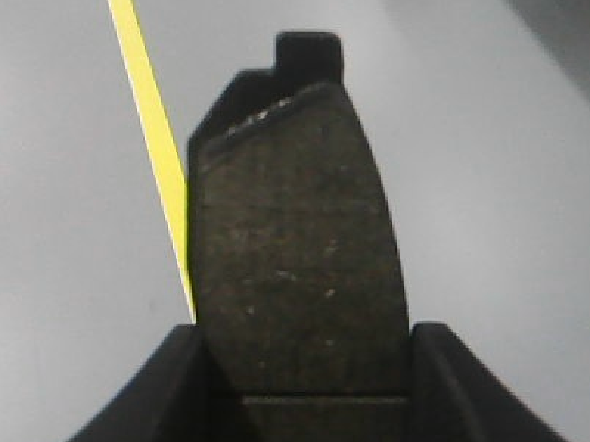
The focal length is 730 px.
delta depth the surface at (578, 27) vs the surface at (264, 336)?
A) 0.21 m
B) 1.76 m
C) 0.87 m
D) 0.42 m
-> B
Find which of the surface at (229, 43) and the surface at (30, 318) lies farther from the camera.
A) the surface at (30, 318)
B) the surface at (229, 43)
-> B
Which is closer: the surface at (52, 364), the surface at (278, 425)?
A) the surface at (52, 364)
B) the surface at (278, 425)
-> B
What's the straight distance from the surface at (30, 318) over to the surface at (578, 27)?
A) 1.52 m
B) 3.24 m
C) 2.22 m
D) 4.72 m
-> A
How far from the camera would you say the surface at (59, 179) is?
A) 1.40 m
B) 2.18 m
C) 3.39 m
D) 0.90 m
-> A
